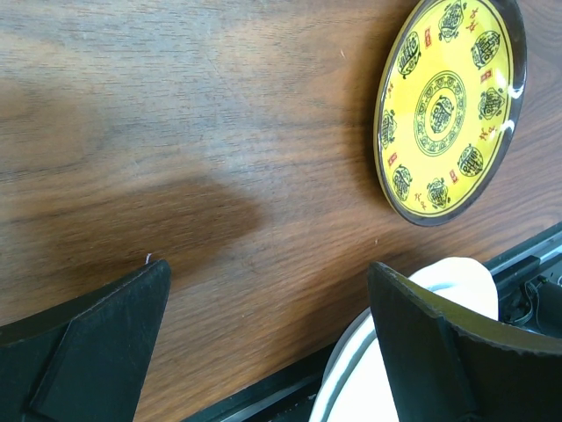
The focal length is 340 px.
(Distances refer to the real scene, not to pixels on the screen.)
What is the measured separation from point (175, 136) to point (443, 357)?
123mm

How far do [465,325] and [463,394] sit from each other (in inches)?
0.63

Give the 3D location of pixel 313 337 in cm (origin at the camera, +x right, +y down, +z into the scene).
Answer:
(1.8, 8.3, 23.1)

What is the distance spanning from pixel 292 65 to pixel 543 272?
1.439 ft

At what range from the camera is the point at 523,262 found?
402 millimetres

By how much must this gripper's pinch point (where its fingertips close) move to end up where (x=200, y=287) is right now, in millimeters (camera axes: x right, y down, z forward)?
(-35, 12, 22)

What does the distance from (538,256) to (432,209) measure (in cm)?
28.8

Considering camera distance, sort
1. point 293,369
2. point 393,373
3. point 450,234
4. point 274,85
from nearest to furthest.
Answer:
1. point 393,373
2. point 274,85
3. point 293,369
4. point 450,234

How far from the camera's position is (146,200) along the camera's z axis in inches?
5.64

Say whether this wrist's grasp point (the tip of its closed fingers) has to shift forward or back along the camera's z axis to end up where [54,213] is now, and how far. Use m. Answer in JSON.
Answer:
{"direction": "back", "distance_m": 0.022}

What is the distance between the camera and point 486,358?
0.06 metres

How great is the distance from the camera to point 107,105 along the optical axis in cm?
12.5

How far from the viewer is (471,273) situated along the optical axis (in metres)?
0.24

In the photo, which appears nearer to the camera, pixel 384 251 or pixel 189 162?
pixel 189 162

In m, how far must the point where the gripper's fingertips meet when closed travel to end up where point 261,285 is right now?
0.05

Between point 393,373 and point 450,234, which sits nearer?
point 393,373

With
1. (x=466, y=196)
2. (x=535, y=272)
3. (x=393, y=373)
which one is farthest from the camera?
(x=535, y=272)

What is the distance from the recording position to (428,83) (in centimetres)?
21.1

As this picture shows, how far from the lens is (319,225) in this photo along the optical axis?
0.20 metres

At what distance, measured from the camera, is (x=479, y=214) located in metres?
0.31

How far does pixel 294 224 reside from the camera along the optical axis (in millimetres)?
192

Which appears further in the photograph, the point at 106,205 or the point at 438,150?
the point at 438,150

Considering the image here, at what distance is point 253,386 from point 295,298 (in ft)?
0.21

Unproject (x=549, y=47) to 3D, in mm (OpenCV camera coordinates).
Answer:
(222, -141, 287)

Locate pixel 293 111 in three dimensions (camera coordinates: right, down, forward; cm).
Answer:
(0.3, -5.1, 16.9)

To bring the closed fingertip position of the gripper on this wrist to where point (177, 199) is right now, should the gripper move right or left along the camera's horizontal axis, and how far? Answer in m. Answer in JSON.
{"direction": "left", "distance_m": 0.040}

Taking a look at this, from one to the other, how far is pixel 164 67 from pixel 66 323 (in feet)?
0.32
